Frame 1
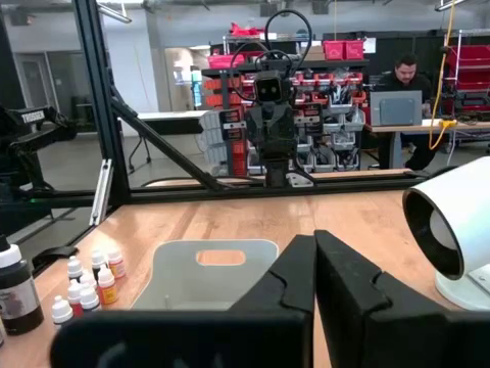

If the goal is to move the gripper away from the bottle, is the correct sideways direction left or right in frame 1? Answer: right
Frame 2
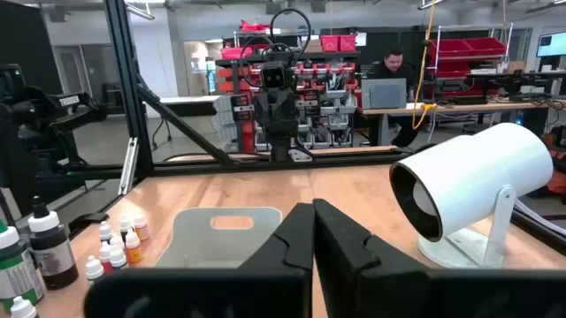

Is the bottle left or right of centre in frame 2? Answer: left
